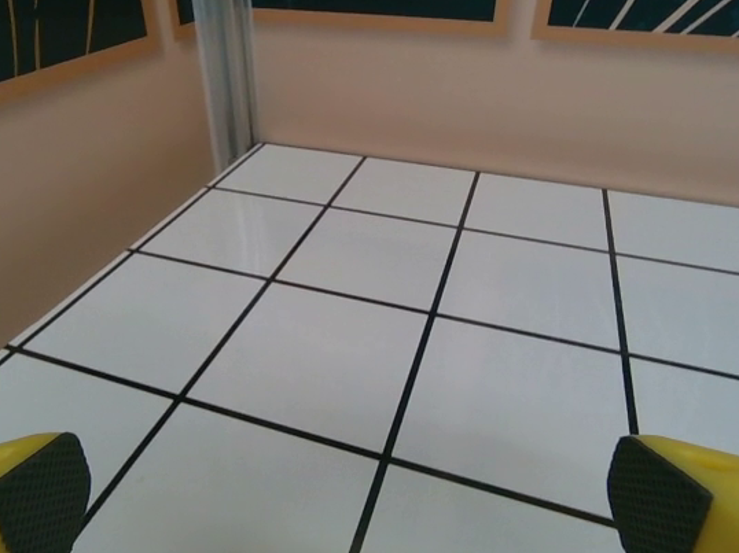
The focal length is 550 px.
(1) quick check: the spot at pixel (379, 250) or the spot at pixel (613, 37) closer to cam?
Solution: the spot at pixel (379, 250)
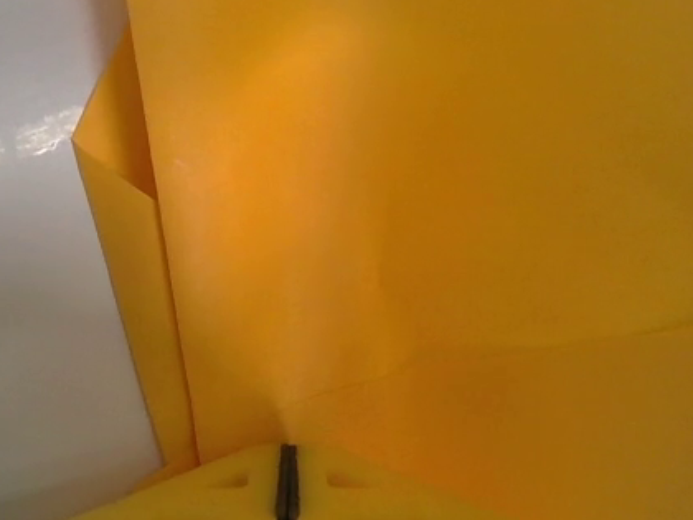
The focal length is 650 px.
(2) quick check: the spot at pixel (131, 501) or the spot at pixel (421, 93) closer to cam?
Solution: the spot at pixel (131, 501)
